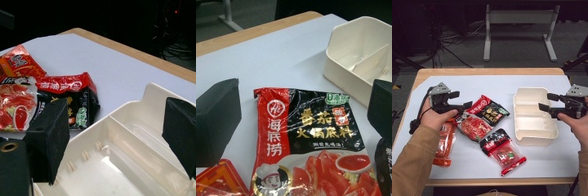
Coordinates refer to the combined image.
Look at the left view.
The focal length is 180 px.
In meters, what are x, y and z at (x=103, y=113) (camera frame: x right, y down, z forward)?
(0.010, 0.030, 0.332)

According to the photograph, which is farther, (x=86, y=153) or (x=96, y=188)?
(x=86, y=153)

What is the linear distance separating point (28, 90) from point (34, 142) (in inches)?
11.92

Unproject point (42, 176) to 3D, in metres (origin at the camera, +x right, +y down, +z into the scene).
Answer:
(-0.022, 0.031, 0.070)

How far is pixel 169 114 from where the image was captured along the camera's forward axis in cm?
9.1

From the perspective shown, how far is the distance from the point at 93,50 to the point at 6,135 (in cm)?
33.7

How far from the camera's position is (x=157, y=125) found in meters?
0.267

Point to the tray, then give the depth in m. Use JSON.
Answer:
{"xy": [151, 98], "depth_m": 0.256}

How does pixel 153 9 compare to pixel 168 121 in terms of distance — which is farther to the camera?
pixel 153 9

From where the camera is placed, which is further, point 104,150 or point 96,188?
point 104,150

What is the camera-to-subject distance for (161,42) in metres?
1.736

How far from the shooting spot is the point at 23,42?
4.374 ft

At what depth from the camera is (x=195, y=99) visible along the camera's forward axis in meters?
0.346

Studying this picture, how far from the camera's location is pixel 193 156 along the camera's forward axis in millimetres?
72

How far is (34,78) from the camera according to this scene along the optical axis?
0.378 metres

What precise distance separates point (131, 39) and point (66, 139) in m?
1.656

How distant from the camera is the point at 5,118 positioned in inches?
11.64

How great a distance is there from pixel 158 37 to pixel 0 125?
5.676ft
